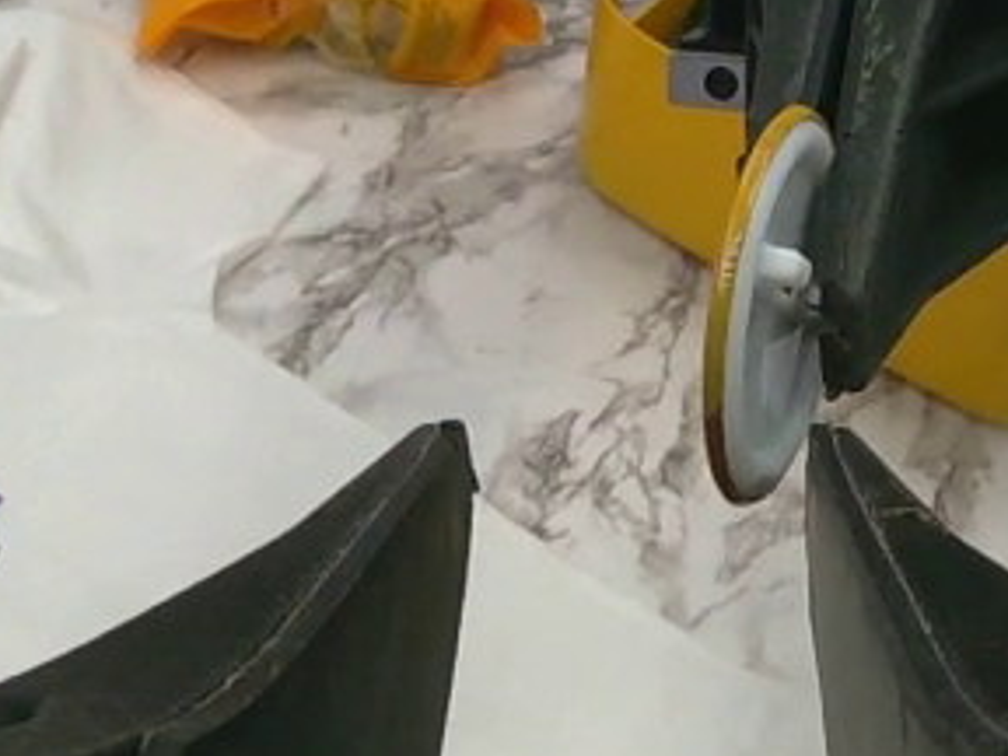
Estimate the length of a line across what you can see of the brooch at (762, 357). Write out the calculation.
Physical span: about 4.1 cm
Edge pixels: (756, 499), (774, 118)
Apparent span = sqrt((774 - 756)^2 + (499 - 118)^2) = 381 px
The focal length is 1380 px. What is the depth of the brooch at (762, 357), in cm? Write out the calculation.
Distance = focal length * physical span / apparent span = 1380 * 4.1 / 381 = 14.9 cm
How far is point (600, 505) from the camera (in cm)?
57.8
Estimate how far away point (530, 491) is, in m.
0.573
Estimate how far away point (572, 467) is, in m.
0.587
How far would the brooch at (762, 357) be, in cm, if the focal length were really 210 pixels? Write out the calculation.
Distance = focal length * physical span / apparent span = 210 * 4.1 / 381 = 2.3 cm
